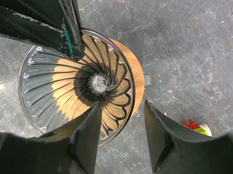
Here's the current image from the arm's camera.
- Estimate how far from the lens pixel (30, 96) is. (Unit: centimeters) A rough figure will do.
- About 16 cm.
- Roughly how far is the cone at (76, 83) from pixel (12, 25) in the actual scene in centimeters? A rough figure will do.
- It comes to 9 cm.
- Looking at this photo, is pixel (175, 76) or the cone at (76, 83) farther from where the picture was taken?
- Pixel (175, 76) is the more distant one.
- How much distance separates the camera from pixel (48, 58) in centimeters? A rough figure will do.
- 16 cm from the camera.
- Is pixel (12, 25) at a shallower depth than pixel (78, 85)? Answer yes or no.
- Yes
